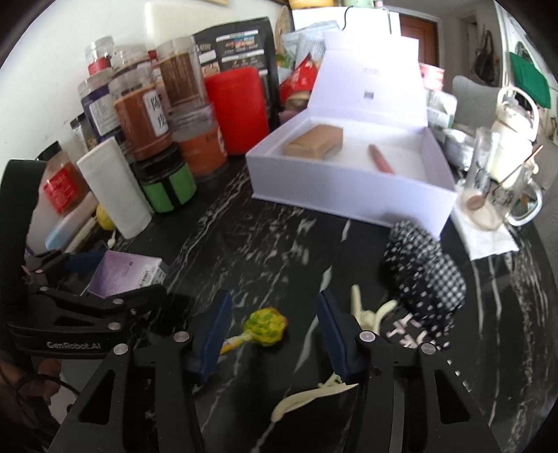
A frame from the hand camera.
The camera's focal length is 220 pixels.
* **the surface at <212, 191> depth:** 285mm
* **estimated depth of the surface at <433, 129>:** 345mm
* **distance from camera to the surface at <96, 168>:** 170mm
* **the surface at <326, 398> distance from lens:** 108mm
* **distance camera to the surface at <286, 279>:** 176mm
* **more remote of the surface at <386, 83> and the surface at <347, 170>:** the surface at <386, 83>
